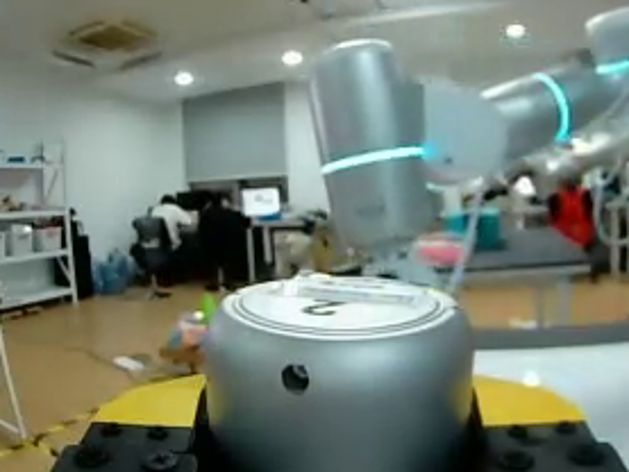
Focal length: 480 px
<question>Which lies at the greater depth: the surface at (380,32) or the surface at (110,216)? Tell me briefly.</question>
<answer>The surface at (110,216), I'd say.</answer>
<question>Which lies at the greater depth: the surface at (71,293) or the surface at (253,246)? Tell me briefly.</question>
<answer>The surface at (253,246), I'd say.</answer>
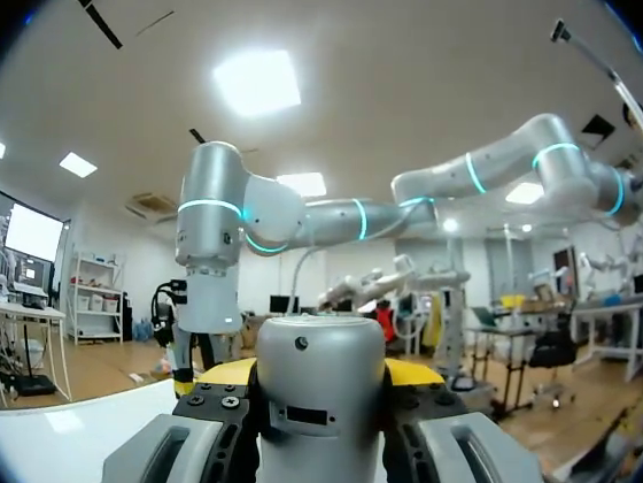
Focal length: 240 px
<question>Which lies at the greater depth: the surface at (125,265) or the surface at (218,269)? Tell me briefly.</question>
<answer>The surface at (125,265), I'd say.</answer>
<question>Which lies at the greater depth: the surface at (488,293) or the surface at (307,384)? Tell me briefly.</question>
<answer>The surface at (488,293), I'd say.</answer>
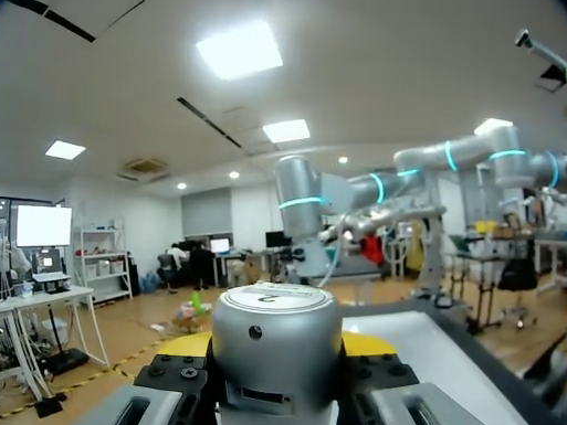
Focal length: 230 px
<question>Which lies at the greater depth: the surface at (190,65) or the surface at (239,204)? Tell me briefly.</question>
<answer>The surface at (239,204), I'd say.</answer>
